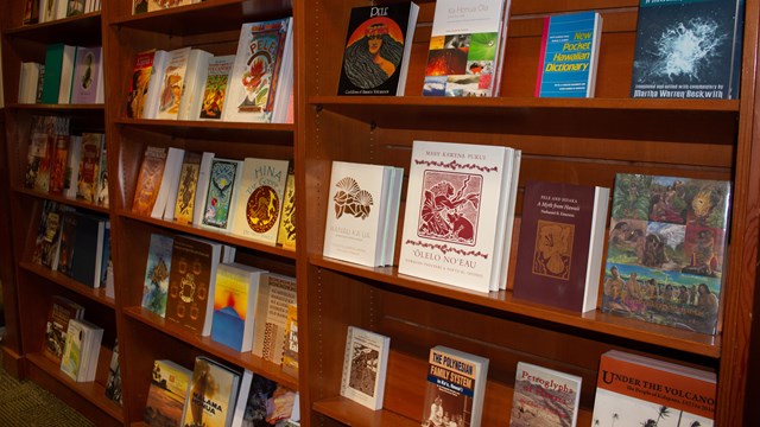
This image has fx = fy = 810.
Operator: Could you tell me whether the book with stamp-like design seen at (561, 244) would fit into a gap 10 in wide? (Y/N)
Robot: Y
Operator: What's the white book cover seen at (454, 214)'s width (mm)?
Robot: 186 mm
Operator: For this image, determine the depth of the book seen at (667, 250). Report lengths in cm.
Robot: 136.7 cm
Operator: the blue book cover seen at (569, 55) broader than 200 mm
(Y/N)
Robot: N
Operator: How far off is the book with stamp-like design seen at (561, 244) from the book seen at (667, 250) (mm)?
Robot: 183 mm
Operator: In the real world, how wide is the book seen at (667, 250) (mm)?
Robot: 201 mm
